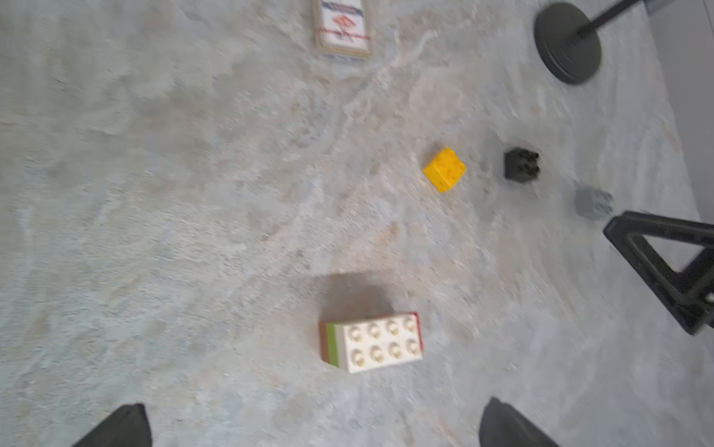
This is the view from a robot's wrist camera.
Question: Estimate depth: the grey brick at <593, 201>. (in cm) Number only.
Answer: 47

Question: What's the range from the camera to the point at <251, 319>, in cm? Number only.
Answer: 29

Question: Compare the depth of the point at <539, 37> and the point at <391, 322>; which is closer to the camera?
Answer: point at <391, 322>

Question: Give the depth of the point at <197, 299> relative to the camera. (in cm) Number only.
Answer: 27

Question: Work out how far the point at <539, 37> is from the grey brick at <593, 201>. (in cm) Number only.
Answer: 21

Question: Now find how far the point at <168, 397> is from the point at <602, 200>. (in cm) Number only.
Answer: 51

